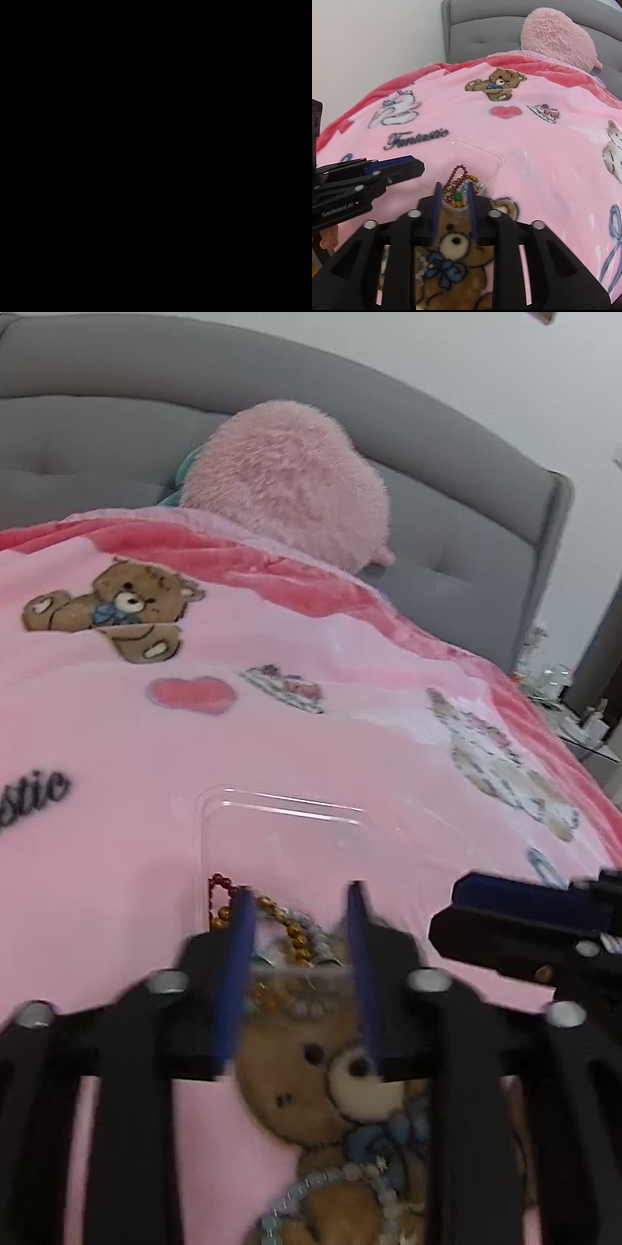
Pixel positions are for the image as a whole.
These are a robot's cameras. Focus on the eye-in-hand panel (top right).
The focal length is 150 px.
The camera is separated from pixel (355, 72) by 55.7 cm.
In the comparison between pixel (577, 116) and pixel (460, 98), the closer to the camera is pixel (577, 116).
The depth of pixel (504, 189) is 22.5 cm.
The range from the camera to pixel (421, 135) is 33.1 cm.
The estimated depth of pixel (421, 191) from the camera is 23.9 cm.
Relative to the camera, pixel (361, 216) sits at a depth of 20.1 cm.
